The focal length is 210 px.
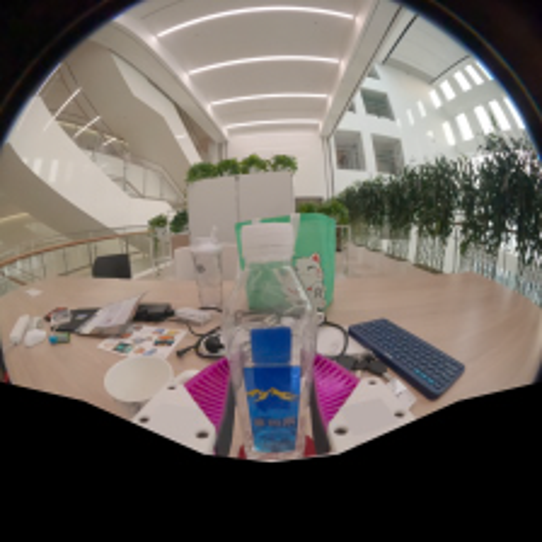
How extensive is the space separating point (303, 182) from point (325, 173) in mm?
848

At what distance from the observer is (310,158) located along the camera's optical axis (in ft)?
20.933

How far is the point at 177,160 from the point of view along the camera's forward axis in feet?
17.870

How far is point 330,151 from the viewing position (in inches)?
238.74

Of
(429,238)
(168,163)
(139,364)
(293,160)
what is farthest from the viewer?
(168,163)

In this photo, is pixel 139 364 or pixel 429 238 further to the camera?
pixel 429 238

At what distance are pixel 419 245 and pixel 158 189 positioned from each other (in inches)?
248.57

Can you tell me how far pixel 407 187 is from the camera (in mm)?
2328

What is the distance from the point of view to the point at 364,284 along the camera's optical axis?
2.672ft

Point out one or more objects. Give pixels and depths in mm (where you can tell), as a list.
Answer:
- wooden table (424, 310): 499 mm
- green-and-white carton (318, 240): 516 mm
- clear plastic water bottle (272, 364)
- dark keyboard (405, 354): 310 mm
- white round dish (131, 378): 168 mm

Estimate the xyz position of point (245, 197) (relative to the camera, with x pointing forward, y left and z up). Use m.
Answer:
(2.812, 0.372, 1.011)

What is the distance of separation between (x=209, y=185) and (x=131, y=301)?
2666 mm

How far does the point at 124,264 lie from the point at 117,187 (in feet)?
11.558

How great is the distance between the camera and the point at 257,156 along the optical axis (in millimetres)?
2760

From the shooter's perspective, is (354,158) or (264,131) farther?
(264,131)

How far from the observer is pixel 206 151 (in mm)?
6679

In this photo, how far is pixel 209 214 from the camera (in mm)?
2893

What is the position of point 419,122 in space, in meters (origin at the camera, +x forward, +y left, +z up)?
(2.968, -3.467, 3.470)
